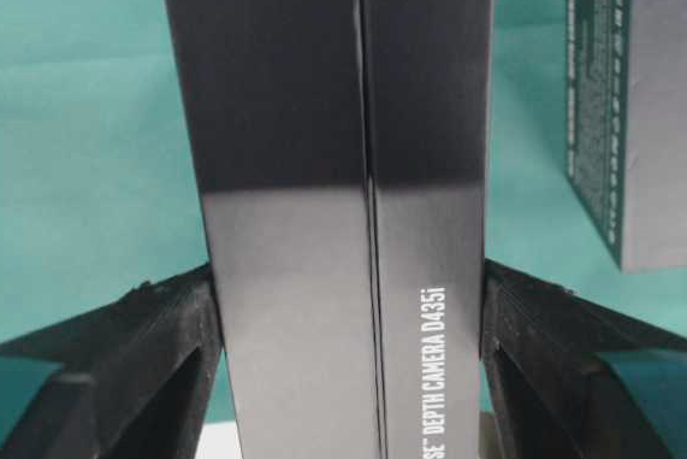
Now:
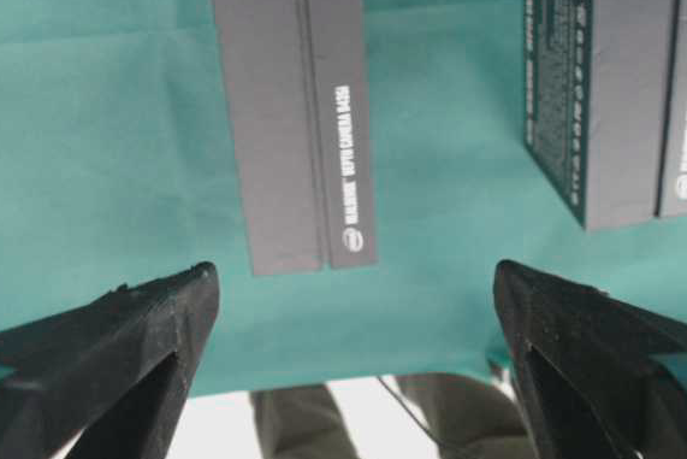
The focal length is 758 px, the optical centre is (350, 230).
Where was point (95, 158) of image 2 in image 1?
[126, 177]
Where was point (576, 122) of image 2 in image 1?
[614, 155]
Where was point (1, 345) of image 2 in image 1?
on the gripper
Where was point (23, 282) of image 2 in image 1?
[55, 297]
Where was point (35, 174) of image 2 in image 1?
[68, 191]
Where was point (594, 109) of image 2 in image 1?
[632, 142]
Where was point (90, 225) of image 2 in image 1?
[121, 244]
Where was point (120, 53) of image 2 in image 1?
[152, 74]
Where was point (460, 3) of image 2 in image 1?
[498, 28]
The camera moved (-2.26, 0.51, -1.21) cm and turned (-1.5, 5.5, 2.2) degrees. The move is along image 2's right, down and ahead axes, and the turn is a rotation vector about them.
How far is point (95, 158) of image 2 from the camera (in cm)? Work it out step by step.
In image 1: (126, 177)
Lens distortion: small
Without the rotation = (126, 177) rotated by (1.5, -5.5, -2.2) degrees = (41, 165)
Disparity in x = 41 - 95 = -54 px
Pixels from centre = 41 - 350 = -309 px
Depth = (focal length * move right - pixels from centre * move ahead) / disparity = (758 * (-2.26) - (-309) * (-1.21)) / (-54) = (-1713.08 - 373.89) / (-54) = -2086.97 / (-54) = 38.6 cm
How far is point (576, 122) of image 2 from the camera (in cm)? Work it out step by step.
In image 1: (614, 155)
Lens distortion: small
Without the rotation = (614, 155) rotated by (1.5, -5.5, -2.2) degrees = (532, 129)
Disparity in x = 532 - 576 = -44 px
Pixels from centre = 532 - 350 = 182 px
Depth = (focal length * move right - pixels from centre * move ahead) / disparity = (758 * (-2.26) - 182 * (-1.21)) / (-44) = (-1713.08 - (-220.22)) / (-44) = -1492.86 / (-44) = 33.9 cm
